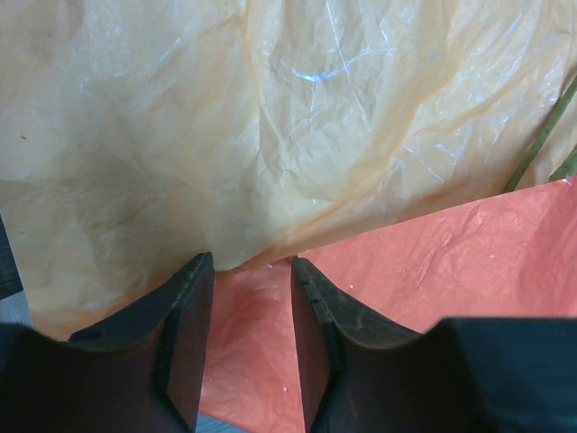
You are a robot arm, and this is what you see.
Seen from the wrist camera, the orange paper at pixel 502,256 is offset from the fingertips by 11.1 cm right.
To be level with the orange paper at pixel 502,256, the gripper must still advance 1.4 cm.
